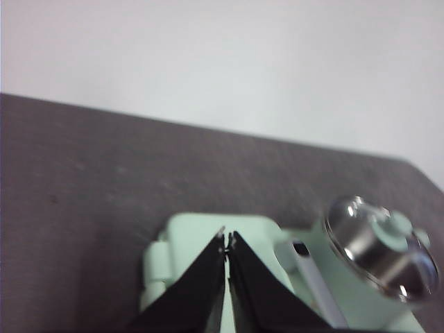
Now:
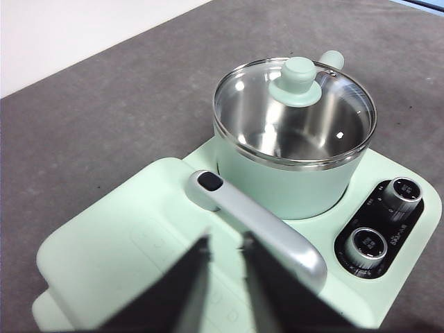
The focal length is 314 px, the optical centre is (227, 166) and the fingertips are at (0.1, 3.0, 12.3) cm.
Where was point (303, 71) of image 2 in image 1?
[403, 226]
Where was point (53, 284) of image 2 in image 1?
[174, 243]
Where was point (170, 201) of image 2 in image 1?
[260, 245]
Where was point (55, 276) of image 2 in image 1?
[177, 240]
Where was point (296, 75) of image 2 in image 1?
[397, 225]
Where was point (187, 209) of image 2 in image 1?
[270, 258]
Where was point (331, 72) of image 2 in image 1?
[419, 244]
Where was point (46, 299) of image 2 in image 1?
[162, 248]
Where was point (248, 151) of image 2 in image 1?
[338, 249]
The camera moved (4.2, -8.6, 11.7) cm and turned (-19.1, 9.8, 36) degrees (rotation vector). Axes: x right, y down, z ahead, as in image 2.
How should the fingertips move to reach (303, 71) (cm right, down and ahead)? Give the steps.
In image 1: (403, 226)
Lens distortion: small
Without the rotation = (403, 226) rotated by (19.1, -9.8, -36) degrees = (317, 31)
Parallax in y = 31 - 71 = -40 px
Pixels from centre = 31 - 166 = -135 px
Depth = (focal length * move down - pixels from centre * move ahead) / parallax = (314 * (-8.6) - (-135) * 11.7) / (-40) = (-2700.4 - (-1579.5)) / (-40) = -1120.9 / (-40) = 28.0 cm
Right of the camera = (x - centre x) * depth / focal length = (303 - 227) * 28.0 / 314 = 6.8 cm
Down from the camera = (y - centre y) * depth / focal length = (71 - 166) * 28.0 / 314 = -8.5 cm
From the fingertips = (right, down, depth) - fingertips = (6.8, -8.5, 28.0) - (0.1, 3.0, 12.3) = (6.7, -11.5, 15.7) cm
Is that point where the fingertips would close? no
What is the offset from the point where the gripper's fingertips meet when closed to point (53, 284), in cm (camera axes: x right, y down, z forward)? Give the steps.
In image 1: (174, 243)
Lens distortion: small
Without the rotation = (174, 243) rotated by (19.1, -9.8, -36) degrees = (147, 177)
Parallax in y = 177 - 284 = -107 px
Pixels from centre = 177 - 166 = 11 px
Depth = (focal length * move down - pixels from centre * move ahead) / parallax = (314 * (-8.6) - 11 * 11.7) / (-107) = (-2700.4 - 128.7) / (-107) = -2829.1 / (-107) = 26.4 cm
Right of the camera ~ -14.5 cm
Down from the camera ~ 9.8 cm
From the fingertips = (right, down, depth) - fingertips = (-14.5, 9.8, 26.4) - (0.1, 3.0, 12.3) = (-14.6, 6.8, 14.1) cm
Is that point where the fingertips would close? no
